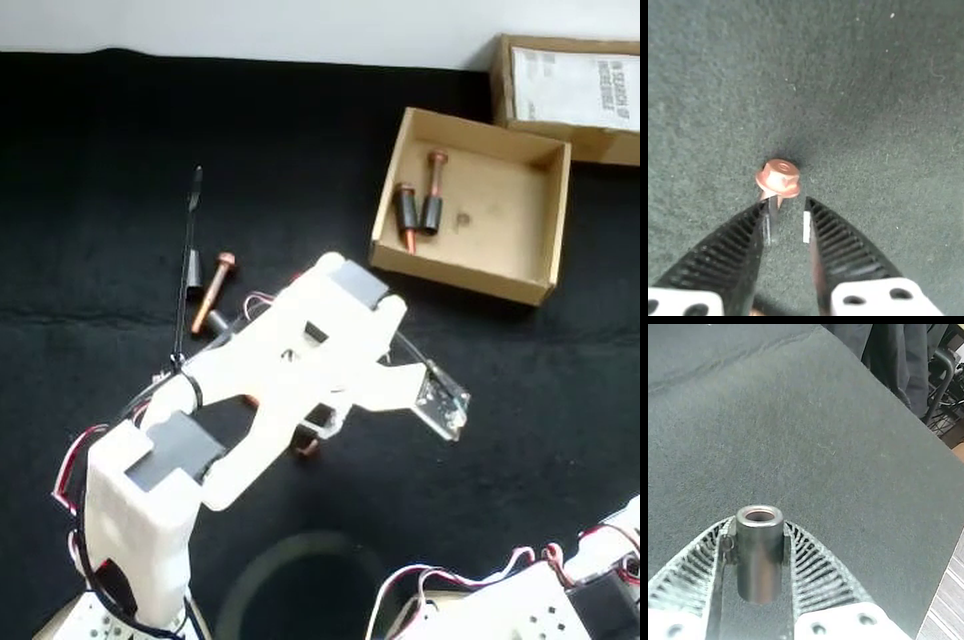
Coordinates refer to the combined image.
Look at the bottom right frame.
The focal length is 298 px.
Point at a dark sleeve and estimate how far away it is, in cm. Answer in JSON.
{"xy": [759, 554], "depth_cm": 11.7}
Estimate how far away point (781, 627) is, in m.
0.208
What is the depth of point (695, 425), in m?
0.268
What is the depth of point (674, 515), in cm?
22.0
